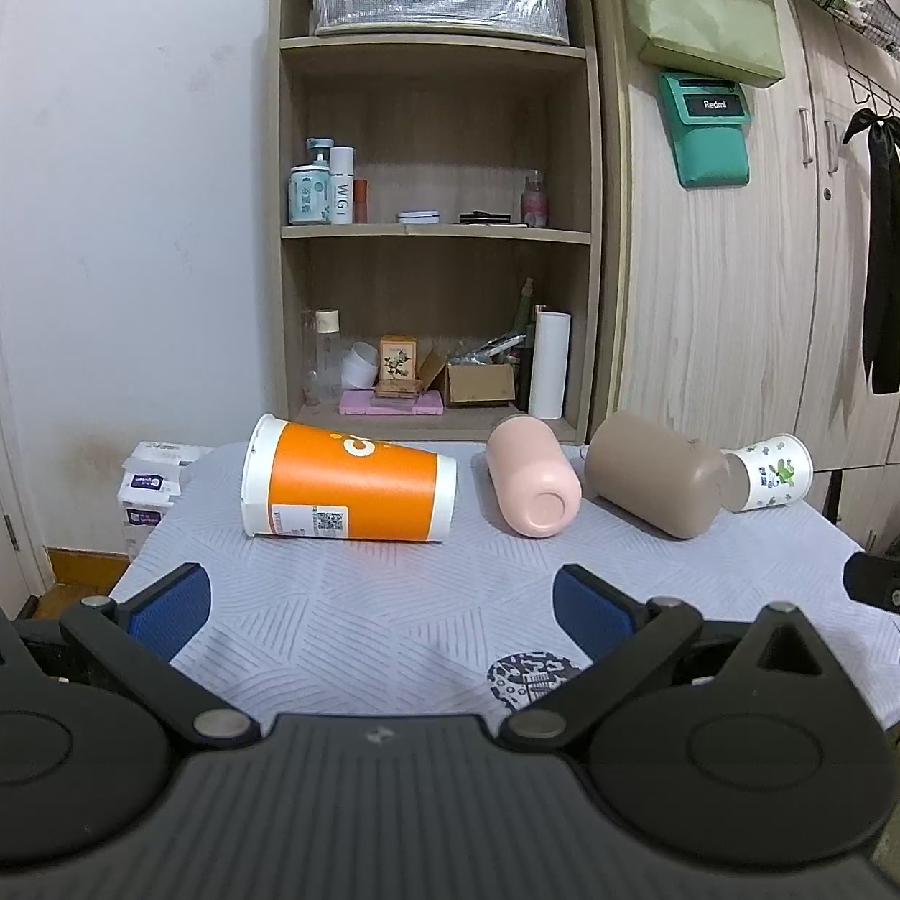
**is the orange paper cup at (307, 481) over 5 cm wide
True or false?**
True

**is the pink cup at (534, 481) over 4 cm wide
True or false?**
True

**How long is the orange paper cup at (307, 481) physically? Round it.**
14 cm

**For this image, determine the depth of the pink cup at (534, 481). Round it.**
36 cm

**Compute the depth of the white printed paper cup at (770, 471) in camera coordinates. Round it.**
37 cm

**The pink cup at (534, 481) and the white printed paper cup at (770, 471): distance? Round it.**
23 cm

